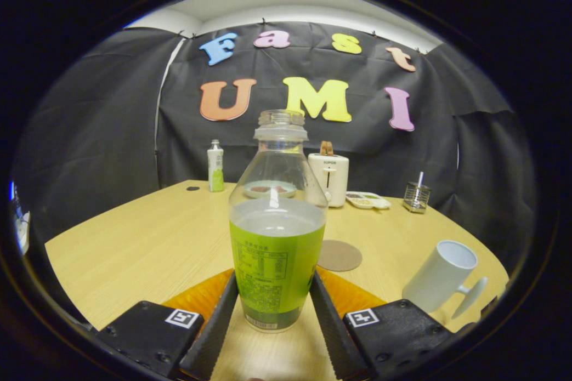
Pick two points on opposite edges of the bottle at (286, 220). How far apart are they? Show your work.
Real size: about 5.6 cm
Opposite edges: (230, 220), (325, 220)
Apparent size = 325 - 230 = 95 px
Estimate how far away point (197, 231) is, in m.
0.32
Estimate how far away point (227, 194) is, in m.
0.58
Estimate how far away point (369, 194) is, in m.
0.61
